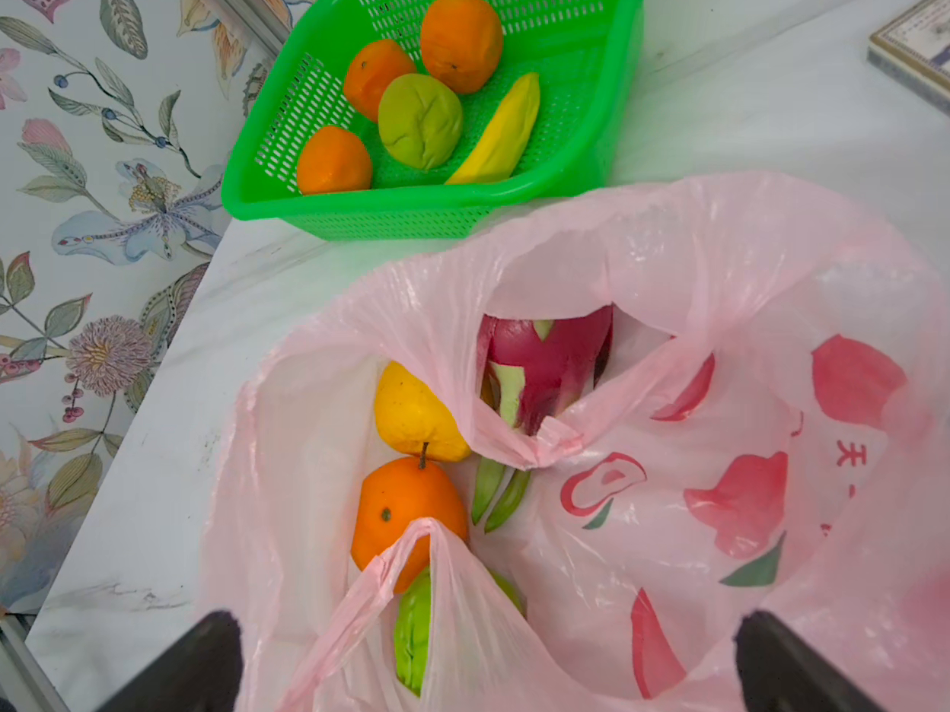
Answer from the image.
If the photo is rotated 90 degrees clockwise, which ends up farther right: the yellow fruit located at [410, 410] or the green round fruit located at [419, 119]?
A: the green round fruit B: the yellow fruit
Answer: A
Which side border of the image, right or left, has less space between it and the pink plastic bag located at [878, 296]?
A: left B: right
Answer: B
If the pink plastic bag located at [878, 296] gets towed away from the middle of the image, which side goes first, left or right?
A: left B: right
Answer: B
